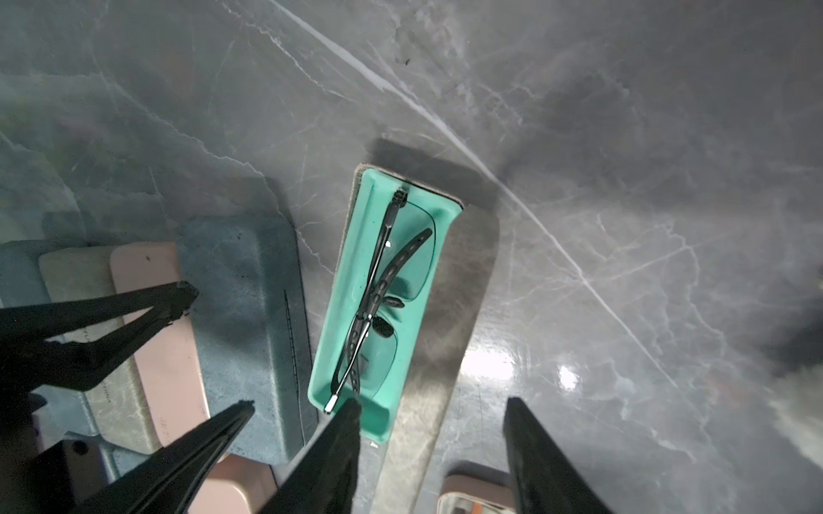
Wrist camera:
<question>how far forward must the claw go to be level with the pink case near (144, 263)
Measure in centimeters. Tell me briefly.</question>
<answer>Still 11.0 cm.</answer>
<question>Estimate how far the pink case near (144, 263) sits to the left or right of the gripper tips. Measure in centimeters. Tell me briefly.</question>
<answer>19.2 cm to the left, roughly.</answer>
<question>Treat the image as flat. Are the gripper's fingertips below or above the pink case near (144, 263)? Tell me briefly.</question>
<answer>The gripper's fingertips appear below the pink case near (144, 263) in the image.</answer>
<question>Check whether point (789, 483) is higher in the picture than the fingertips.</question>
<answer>No.</answer>
